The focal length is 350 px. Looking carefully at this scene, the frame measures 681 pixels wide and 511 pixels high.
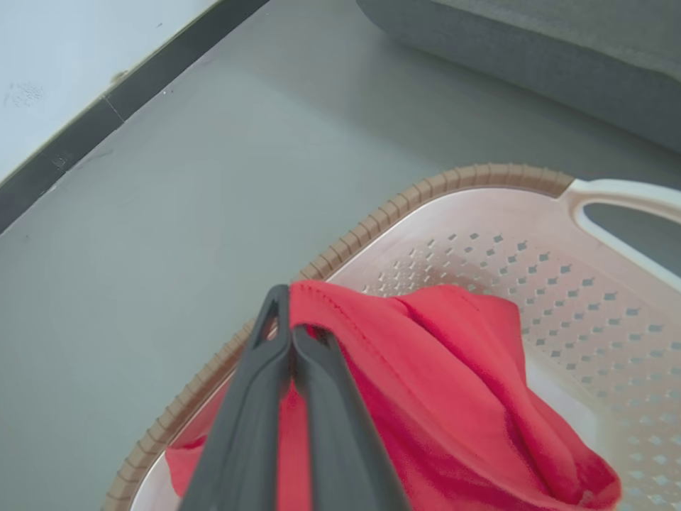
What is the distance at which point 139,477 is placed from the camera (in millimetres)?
141

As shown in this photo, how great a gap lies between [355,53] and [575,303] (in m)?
0.425

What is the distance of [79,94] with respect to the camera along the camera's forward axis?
0.424m

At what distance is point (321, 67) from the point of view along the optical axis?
483 millimetres

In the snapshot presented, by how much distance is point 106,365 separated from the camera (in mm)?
322

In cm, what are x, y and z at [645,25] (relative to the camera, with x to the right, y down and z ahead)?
(19.9, -15.0, 23.9)

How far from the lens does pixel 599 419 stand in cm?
25.2

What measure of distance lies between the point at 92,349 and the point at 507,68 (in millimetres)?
504

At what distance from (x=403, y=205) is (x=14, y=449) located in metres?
0.436

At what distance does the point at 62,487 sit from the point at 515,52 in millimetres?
572

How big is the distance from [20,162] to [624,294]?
2.065 feet

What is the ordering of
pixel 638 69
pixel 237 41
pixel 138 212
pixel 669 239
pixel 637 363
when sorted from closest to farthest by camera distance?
pixel 637 363, pixel 638 69, pixel 669 239, pixel 138 212, pixel 237 41

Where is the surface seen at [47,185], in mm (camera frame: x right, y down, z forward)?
(-417, -102, 442)

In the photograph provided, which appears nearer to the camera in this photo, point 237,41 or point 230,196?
point 230,196

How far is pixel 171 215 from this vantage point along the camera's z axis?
399 millimetres

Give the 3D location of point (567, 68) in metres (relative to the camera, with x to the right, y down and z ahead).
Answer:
(0.186, -0.154, 0.304)

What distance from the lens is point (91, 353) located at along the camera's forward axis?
32.9 centimetres

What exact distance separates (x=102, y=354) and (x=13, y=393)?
11.3cm

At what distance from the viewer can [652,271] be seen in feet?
0.563

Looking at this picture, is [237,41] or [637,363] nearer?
[637,363]

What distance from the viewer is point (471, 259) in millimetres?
234

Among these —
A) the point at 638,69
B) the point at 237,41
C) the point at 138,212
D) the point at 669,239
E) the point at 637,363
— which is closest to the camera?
the point at 637,363
